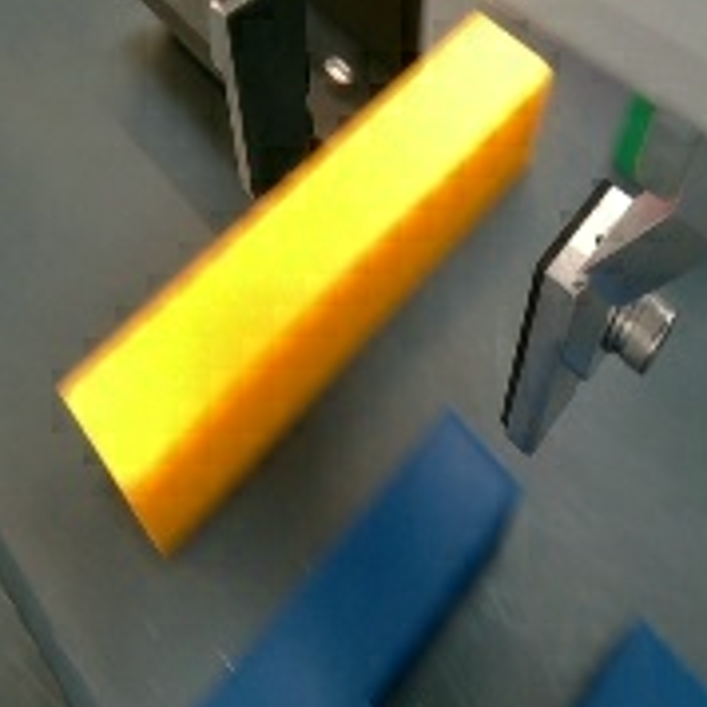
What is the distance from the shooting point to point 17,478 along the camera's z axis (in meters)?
0.217

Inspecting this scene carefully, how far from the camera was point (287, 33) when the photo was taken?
168mm

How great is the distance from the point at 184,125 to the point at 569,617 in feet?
0.748

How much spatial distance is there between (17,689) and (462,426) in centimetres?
14.2

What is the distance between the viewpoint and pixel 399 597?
0.167 meters

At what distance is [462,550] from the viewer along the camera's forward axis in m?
0.172

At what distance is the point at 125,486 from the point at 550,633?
134 mm

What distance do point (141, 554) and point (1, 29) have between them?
0.240 meters

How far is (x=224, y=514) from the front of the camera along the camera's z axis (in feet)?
0.690

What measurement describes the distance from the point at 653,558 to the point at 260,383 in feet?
0.447

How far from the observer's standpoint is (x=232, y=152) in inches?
11.19

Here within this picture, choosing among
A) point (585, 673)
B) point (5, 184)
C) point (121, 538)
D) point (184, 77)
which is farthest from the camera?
point (184, 77)

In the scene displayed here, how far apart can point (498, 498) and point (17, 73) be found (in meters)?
0.280

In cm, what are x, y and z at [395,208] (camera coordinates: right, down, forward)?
(1.5, -3.8, 21.8)

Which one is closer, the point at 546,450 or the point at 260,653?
the point at 260,653

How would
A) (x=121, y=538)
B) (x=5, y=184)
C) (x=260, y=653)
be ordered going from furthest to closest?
1. (x=5, y=184)
2. (x=121, y=538)
3. (x=260, y=653)

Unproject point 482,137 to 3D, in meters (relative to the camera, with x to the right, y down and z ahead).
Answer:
(0.048, -0.060, 0.234)

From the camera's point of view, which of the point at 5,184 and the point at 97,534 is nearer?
the point at 97,534

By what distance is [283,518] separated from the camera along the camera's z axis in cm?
20.9

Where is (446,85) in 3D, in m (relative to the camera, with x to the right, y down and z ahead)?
(0.036, -0.078, 0.244)

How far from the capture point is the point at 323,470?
0.216 m

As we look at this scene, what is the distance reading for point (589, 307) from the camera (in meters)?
0.111

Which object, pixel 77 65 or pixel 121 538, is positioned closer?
pixel 121 538
